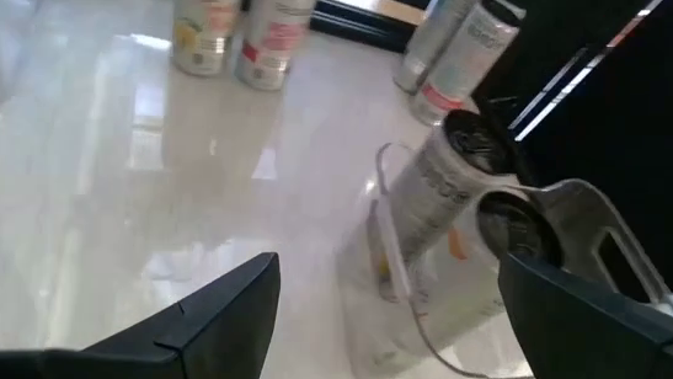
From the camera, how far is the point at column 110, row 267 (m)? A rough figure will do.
0.27 m or so.

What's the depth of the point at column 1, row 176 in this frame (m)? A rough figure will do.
It's 0.28 m away.

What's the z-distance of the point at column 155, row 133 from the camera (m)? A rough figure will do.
0.36 m or so.

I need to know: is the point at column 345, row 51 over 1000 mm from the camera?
no

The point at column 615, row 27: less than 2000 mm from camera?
yes

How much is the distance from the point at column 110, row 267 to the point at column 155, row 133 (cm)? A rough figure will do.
roughly 13 cm

